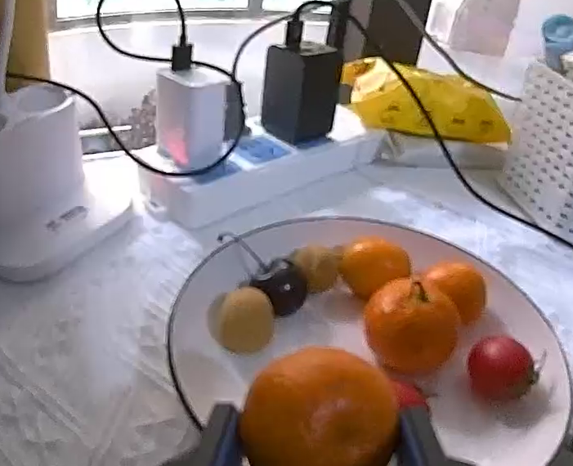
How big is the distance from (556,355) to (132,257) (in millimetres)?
227

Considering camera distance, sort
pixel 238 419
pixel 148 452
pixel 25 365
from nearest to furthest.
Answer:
pixel 238 419, pixel 148 452, pixel 25 365

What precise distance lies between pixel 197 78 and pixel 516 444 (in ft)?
0.84

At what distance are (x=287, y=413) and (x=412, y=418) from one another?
29 millimetres

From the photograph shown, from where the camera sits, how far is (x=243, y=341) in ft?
0.70

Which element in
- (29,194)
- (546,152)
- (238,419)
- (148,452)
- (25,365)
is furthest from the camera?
(546,152)

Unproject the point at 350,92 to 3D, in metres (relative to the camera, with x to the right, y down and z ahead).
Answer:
(0.055, -0.126, 0.434)

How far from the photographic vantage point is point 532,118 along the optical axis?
0.34 meters

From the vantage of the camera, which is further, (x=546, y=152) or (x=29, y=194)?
(x=546, y=152)

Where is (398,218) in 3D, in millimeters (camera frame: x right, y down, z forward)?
(76, -10, 334)

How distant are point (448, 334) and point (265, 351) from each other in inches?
3.22

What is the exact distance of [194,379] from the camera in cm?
18.0

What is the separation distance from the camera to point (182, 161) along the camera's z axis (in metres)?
0.31

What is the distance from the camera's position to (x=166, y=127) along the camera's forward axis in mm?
311

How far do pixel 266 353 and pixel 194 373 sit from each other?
4.3cm

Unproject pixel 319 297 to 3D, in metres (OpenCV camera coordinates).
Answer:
(0.017, 0.033, 0.255)

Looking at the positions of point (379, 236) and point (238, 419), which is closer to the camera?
point (238, 419)

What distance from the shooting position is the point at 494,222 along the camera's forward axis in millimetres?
344

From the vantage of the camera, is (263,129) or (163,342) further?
(263,129)

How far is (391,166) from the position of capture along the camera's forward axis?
393 millimetres

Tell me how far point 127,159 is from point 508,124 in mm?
311

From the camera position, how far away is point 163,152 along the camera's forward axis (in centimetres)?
32.4

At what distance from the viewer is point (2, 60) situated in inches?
9.61
